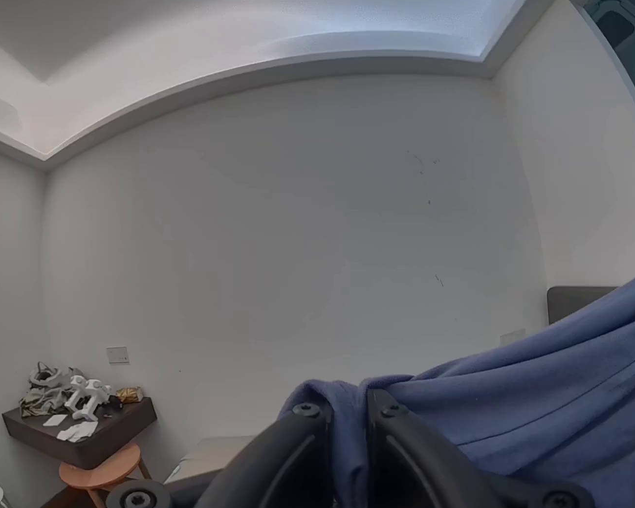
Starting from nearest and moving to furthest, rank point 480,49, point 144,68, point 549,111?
point 549,111 < point 480,49 < point 144,68

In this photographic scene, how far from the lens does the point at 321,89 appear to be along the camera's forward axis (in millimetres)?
1372

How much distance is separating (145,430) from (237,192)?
1479 millimetres

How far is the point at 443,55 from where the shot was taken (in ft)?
3.990

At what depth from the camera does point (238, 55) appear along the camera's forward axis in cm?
131.8

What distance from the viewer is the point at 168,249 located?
4.352ft

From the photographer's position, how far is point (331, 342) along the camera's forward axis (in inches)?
48.63

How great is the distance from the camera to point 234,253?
1303 mm

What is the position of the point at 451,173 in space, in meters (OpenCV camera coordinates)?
(0.682, -0.426, 1.285)

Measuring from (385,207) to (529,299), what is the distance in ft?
3.084

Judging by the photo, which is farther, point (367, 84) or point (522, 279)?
point (367, 84)

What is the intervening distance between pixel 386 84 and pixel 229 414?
196.4 cm

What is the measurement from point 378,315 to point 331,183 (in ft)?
2.171

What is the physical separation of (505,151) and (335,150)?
98.6 cm

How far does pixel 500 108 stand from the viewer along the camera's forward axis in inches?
51.79

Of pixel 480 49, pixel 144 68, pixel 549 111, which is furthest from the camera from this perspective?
pixel 144 68

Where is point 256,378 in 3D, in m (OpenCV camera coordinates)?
(-0.308, 0.595, 1.238)

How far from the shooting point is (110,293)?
1324 millimetres

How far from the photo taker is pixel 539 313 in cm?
117.8

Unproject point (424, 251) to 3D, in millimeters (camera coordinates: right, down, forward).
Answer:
(505, -18, 1253)

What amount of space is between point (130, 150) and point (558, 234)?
97.19 inches

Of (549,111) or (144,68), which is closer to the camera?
(549,111)
